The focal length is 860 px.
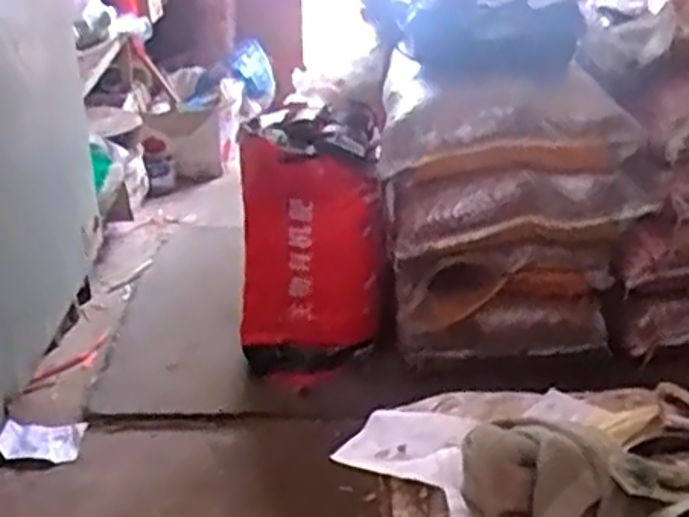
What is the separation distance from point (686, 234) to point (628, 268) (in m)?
0.131

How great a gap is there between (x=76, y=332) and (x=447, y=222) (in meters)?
0.944

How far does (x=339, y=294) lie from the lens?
170.0 centimetres

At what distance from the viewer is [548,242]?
1.625 meters

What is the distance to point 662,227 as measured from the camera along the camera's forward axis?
1.660m

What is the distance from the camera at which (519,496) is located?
2.262 feet

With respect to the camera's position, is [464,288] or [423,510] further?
[464,288]

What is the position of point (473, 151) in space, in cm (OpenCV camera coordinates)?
(22.5, -18.7, 151.1)

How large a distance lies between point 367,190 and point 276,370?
1.424 feet

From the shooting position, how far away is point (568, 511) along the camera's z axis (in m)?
0.667

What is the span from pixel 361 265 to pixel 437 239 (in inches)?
6.33

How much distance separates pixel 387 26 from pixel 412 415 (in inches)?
52.87

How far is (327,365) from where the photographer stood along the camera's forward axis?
1.738 m

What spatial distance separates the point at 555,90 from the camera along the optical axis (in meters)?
1.483

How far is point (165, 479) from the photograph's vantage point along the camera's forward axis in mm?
1479

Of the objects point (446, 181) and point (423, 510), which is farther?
point (446, 181)

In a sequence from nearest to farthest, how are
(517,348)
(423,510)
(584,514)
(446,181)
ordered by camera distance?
(584,514) < (423,510) < (446,181) < (517,348)

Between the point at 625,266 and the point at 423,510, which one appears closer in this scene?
the point at 423,510

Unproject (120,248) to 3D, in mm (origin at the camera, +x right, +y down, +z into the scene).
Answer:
(-608, -27, 2323)

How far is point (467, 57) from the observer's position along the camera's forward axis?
1562 millimetres

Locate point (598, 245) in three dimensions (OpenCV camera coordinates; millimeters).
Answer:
(479, -24, 1647)

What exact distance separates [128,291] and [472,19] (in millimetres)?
1155

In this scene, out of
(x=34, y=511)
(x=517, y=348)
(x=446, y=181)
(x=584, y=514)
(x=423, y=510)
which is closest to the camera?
(x=584, y=514)
